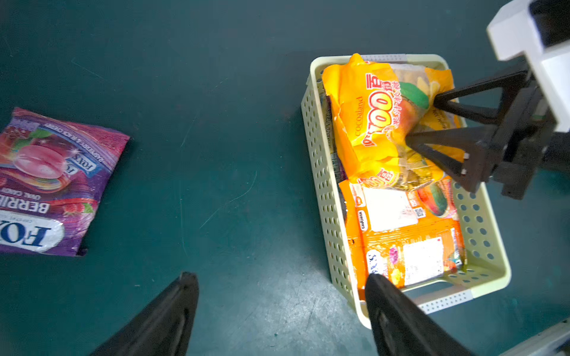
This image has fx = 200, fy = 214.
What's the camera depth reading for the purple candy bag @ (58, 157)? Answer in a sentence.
The z-distance from the camera to the purple candy bag is 23.2cm.
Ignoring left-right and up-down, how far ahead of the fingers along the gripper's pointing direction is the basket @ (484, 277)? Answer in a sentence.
For the fingertips to be even with the basket, the arm must advance 10.3cm.
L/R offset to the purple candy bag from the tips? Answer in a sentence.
To be in line with the purple candy bag, the fingertips should slide 26.1cm left.
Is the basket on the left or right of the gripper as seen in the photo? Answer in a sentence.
To line up with the basket, the gripper must shift right.
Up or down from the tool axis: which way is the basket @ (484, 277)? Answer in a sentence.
To aim directly at the basket @ (484, 277), the end effector must shift, in its own frame, down.
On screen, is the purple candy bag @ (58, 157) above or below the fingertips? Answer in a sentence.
In the image, the purple candy bag @ (58, 157) is above the fingertips.
